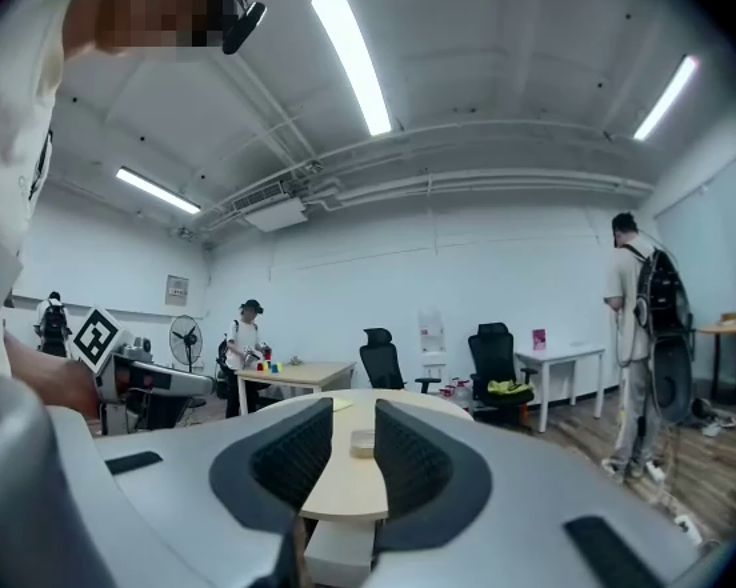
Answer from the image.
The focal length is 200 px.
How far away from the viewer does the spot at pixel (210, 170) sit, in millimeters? 2184 millimeters
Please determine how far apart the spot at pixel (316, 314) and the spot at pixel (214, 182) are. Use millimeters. 2654 millimeters
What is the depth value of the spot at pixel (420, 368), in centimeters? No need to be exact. 223 centimeters
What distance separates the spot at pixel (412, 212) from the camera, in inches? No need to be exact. 106 inches
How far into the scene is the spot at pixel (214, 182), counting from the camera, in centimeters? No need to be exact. 243 centimeters
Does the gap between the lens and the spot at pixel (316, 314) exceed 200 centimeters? yes
